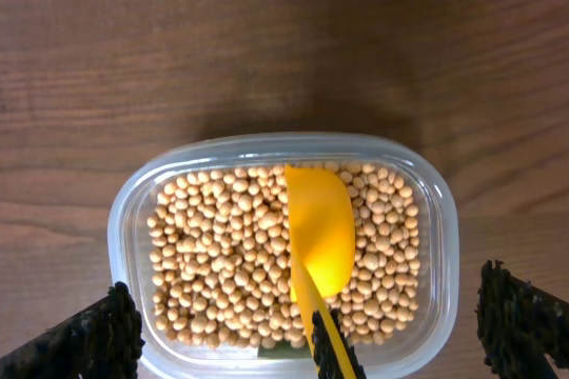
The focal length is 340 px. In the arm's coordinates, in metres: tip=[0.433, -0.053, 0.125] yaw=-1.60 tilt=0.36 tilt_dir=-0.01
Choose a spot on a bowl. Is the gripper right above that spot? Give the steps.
Bowl: at (175, 359)
Spot straight below the gripper: (298, 264)
Offset right in the picture ≈ -0.061 m
Offset up in the picture ≈ -0.058 m
Picture right, in the arm's axes = (cos(yaw), sin(yaw)) = (cos(-1.60), sin(-1.60)) = (-0.029, -1.000)
Picture up, in the arm's axes = (-sin(yaw), cos(yaw)) = (1.000, -0.029)
Move = offset right × picture right + offset up × picture up = -0.061 × (-0.029, -1.000) + (-0.058) × (1.000, -0.029) = (-0.056, 0.063) m
Goal = tip + move = (0.433, -0.053) + (-0.056, 0.063) = (0.377, 0.010) m
Distance to move = √((-0.056)² + 0.063²) = 0.084 m
Lined up (within 0.02 m)? 0.084 ≥ 0.02, so no
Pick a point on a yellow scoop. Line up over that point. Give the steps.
Yellow scoop: at (319, 204)
Spot straight below the gripper: (298, 264)
Offset right in the picture ≈ 0.009 m
Offset up in the picture ≈ 0.023 m
Picture right, in the arm's axes = (cos(yaw), sin(yaw)) = (cos(-1.60), sin(-1.60)) = (-0.029, -1.000)
Picture up, in the arm's axes = (-sin(yaw), cos(yaw)) = (1.000, -0.029)
Move = offset right × picture right + offset up × picture up = 0.009 × (-0.029, -1.000) + 0.023 × (1.000, -0.029) = (0.023, -0.010) m
Goal = tip + move = (0.433, -0.053) + (0.023, -0.010) = (0.456, -0.063) m
Distance to move = √(0.023² + (-0.010)²) = 0.025 m
Lined up before moving (within 0.02 m)? 0.025 ≥ 0.02, so no
